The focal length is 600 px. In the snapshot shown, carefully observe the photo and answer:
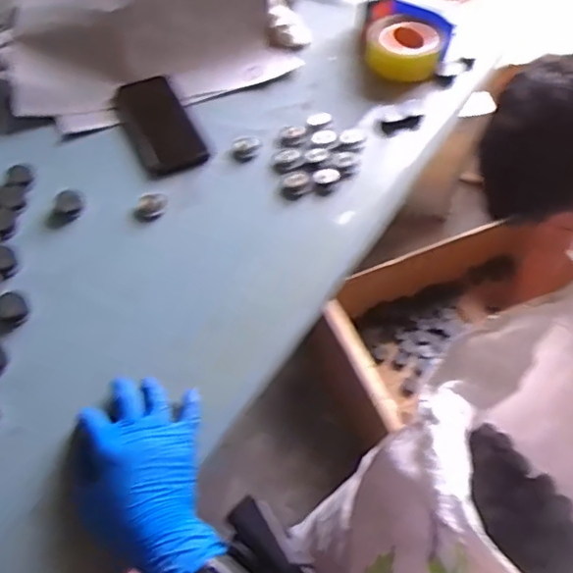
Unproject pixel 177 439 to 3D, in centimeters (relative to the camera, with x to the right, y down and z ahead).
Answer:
(-9.2, 12.8, 50.7)

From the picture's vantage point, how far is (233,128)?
762 mm

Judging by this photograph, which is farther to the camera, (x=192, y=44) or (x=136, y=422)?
(x=192, y=44)

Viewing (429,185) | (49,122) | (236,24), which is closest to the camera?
(49,122)

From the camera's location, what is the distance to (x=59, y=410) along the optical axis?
1.827ft

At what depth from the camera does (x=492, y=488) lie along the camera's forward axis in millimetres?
895

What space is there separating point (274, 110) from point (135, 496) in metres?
0.528

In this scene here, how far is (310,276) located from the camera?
0.622m

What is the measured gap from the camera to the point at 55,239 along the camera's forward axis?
0.672m

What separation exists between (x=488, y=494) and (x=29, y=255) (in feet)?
2.329

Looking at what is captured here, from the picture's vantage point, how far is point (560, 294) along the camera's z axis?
0.699m

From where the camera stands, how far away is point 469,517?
1.407ft

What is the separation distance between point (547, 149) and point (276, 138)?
12.34 inches

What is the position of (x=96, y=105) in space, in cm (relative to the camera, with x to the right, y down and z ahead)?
(-26.4, -25.2, 83.8)

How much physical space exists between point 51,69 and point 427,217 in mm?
1096

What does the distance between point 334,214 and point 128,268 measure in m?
0.237

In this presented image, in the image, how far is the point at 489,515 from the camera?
86.3 cm

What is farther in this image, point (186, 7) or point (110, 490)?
point (186, 7)

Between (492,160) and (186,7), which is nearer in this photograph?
(492,160)

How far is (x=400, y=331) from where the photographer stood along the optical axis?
1.390 metres

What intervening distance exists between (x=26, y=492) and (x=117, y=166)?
0.385 m

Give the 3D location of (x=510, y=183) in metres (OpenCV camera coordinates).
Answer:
(0.256, -0.117, 0.687)

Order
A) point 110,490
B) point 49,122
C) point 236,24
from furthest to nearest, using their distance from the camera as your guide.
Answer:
point 236,24, point 49,122, point 110,490
